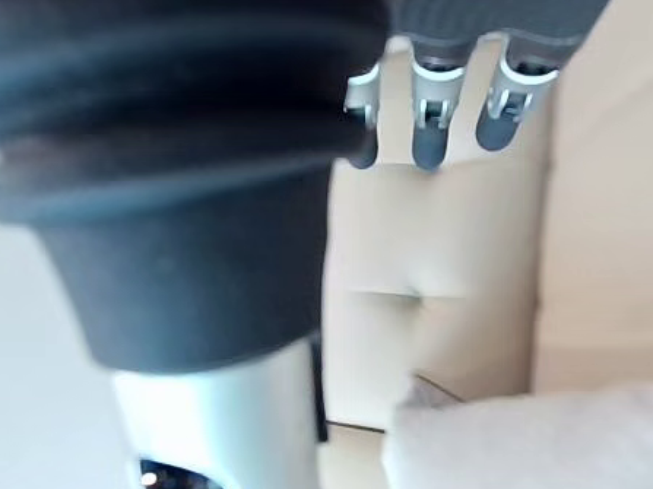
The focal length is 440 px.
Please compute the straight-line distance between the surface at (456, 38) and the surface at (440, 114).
8.0 cm
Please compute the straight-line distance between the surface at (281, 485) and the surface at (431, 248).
62.3 cm
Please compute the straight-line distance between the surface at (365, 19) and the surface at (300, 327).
4.6 cm
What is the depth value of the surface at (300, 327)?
7.0 cm
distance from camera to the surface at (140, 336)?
6.4 cm
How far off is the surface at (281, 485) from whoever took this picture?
7.4 cm
